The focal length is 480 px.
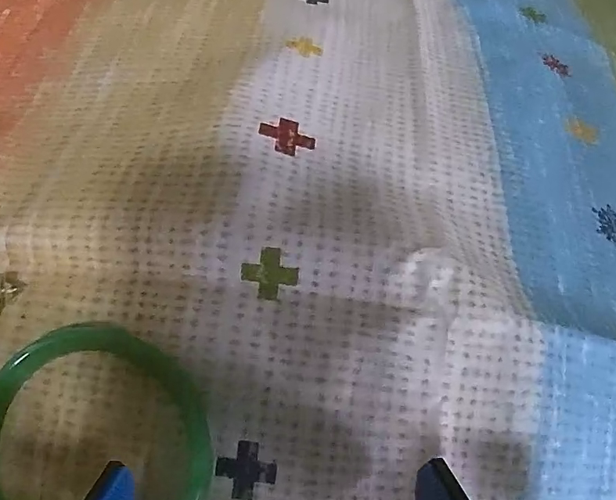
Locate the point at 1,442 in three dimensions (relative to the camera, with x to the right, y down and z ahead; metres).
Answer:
(-0.088, 0.051, 0.109)

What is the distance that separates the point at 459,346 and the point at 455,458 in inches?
1.29

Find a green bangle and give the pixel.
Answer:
[86, 447]

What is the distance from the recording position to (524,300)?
0.485 ft

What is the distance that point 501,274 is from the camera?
0.153 meters

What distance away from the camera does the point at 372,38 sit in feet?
0.707

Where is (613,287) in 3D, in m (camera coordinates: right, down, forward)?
(0.120, 0.009, 0.163)

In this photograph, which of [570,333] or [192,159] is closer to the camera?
[570,333]

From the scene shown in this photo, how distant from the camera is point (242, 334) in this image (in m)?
0.133

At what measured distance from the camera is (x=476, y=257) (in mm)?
155

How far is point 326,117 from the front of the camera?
0.180 meters

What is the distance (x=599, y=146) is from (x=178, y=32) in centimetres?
20.7

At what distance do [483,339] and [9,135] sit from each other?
0.623 feet

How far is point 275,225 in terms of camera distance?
149 mm

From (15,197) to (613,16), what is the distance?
17.48 inches

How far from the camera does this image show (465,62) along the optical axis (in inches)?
8.61

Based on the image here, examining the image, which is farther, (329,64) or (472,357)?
(329,64)
